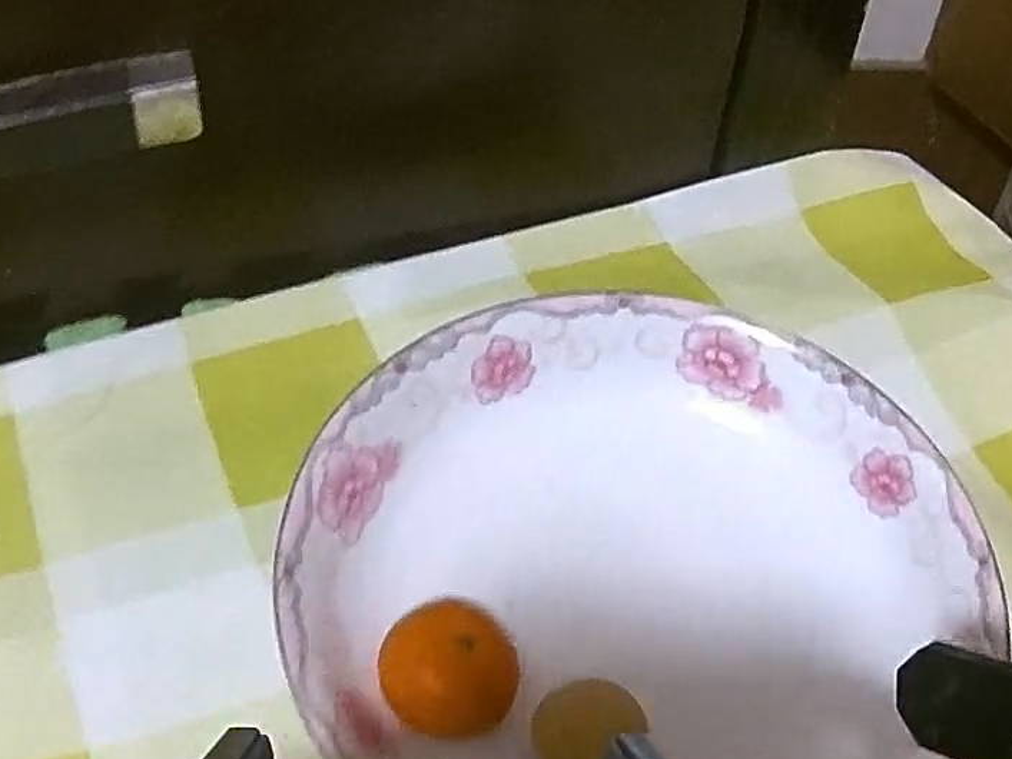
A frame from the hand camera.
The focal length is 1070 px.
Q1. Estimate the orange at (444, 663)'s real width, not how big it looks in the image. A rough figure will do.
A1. 3 centimetres

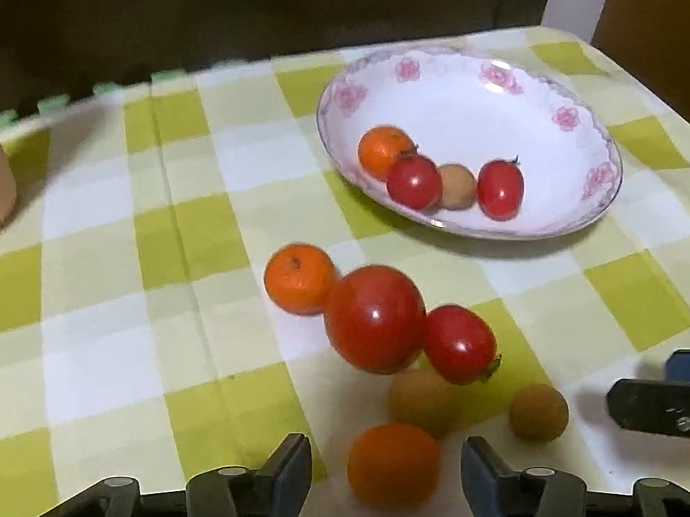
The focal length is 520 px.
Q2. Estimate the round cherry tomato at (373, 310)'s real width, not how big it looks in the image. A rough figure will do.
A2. 4 centimetres

